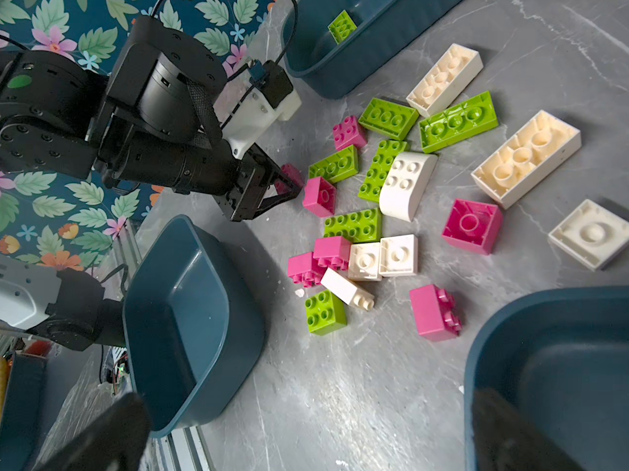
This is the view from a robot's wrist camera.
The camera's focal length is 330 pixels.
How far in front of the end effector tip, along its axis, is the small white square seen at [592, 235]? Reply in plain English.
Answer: Along the tool axis, the small white square seen at [592, 235] sits beyond the tool tip by 11.7 cm.
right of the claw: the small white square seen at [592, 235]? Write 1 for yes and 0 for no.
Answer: 1
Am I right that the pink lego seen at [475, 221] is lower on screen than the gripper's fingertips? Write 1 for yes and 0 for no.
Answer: 0.
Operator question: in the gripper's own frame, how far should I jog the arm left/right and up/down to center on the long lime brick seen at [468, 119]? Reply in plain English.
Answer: The sideways and vertical offset from the gripper's axis to the long lime brick seen at [468, 119] is 14.8 cm to the right and 3.0 cm up.
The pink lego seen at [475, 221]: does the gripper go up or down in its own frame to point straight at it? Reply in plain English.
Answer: To aim directly at the pink lego seen at [475, 221], the end effector must shift, in its own frame, down.
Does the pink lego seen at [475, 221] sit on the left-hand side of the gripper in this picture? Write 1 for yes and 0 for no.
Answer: 0
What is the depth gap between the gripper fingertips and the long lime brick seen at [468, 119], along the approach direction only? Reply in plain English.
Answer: Ignoring sideways offset, the long lime brick seen at [468, 119] is ahead of the fingertips along the gripper's axis by 23.6 cm.
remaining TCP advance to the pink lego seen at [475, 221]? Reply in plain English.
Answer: Along the tool axis, the pink lego seen at [475, 221] sits beyond the tool tip by 16.3 cm.
